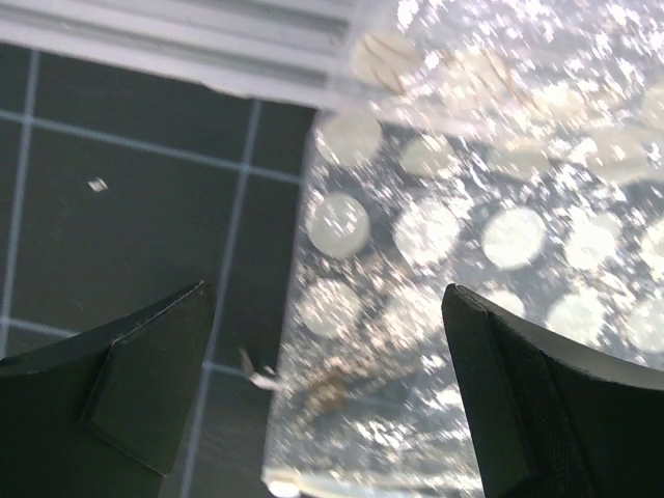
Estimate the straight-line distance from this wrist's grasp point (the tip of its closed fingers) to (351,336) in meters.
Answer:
0.068

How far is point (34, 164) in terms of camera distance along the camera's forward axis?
7.98 inches

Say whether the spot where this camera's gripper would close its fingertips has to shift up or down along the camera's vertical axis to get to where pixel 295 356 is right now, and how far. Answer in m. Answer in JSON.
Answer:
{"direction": "down", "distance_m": 0.038}

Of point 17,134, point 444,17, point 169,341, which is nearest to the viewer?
point 169,341

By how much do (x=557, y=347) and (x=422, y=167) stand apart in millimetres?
125

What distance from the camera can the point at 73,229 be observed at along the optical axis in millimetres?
206

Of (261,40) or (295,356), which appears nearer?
(261,40)

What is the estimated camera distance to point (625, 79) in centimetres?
18.7

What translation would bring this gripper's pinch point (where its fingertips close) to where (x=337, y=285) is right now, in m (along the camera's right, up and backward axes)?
(0.005, -0.001, -0.057)

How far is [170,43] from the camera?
0.626 ft

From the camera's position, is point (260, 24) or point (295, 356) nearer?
point (260, 24)

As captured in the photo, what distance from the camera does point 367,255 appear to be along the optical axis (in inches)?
8.09

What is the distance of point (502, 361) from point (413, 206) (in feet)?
0.371

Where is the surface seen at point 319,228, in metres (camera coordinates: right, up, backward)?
(-0.007, 0.010, -0.201)

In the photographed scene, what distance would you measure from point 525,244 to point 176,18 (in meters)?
0.199

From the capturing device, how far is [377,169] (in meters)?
0.200

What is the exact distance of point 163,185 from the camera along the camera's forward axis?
7.99 inches

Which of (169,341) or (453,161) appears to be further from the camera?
(453,161)

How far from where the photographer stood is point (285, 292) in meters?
0.208

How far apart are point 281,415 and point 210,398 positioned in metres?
0.039

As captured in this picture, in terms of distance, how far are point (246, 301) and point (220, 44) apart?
4.92 inches

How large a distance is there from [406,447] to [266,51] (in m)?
0.213

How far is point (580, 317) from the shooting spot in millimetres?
207

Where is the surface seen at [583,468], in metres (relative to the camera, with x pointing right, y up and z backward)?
(0.043, -0.038, -0.069)

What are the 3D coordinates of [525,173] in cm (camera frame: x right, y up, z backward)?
(9.4, 3.7, -19.8)

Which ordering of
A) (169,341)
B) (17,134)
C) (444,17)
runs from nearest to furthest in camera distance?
(169,341) → (444,17) → (17,134)

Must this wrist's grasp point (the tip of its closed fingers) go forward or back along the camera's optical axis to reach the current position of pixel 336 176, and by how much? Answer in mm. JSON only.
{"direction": "forward", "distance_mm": 50}
